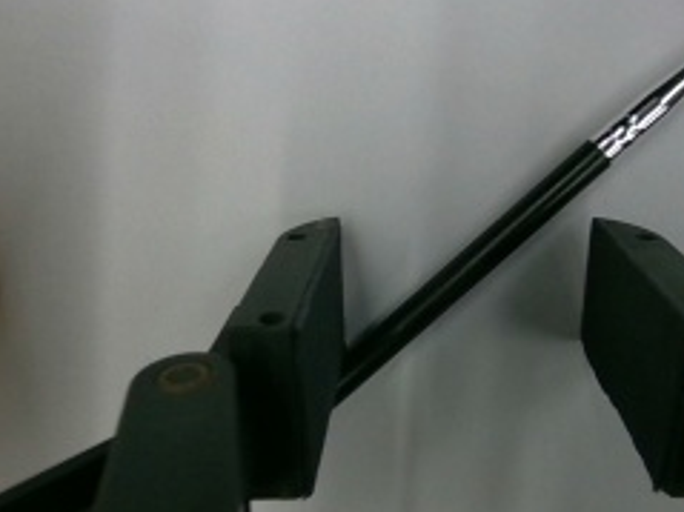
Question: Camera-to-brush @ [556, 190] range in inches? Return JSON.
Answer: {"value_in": 4.0}

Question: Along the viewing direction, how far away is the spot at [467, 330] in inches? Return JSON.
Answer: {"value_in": 4.3}

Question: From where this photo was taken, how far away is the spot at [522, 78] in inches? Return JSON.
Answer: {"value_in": 4.0}

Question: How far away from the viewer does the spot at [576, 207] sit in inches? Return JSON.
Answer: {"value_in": 4.1}

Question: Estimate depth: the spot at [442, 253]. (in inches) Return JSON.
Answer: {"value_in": 4.3}

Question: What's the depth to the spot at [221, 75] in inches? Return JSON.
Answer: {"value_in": 4.3}

